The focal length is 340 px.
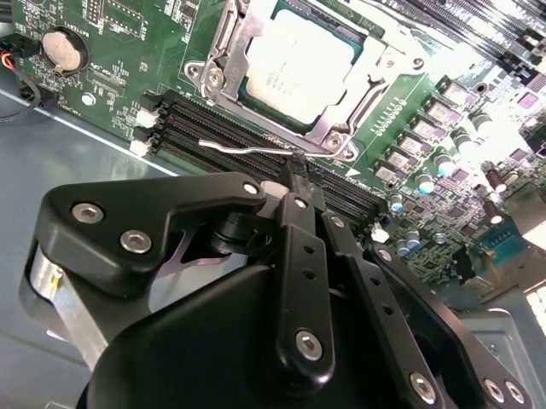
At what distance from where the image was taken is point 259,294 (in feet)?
0.258

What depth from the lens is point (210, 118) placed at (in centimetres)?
18.7

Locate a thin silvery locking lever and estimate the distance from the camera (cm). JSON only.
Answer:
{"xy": [242, 151], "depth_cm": 19.7}

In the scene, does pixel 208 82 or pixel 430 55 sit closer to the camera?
pixel 430 55

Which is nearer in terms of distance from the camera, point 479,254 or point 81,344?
point 81,344

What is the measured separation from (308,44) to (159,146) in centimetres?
10.3

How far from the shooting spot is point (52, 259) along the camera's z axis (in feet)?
0.226

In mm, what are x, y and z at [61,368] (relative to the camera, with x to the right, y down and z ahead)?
(-76, 60, 121)

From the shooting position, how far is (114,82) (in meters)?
0.186

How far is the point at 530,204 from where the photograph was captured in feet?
0.567

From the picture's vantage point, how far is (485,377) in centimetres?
7.8

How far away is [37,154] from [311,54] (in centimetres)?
15.0

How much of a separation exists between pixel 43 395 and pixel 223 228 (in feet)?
0.271

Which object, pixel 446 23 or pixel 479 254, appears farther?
pixel 479 254

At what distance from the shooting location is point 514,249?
0.639ft

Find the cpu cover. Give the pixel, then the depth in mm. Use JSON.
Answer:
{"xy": [229, 38], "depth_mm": 156}

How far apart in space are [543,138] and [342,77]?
9.9 cm

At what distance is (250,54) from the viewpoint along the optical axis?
157mm

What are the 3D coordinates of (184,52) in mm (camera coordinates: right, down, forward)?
(-44, -76, 169)
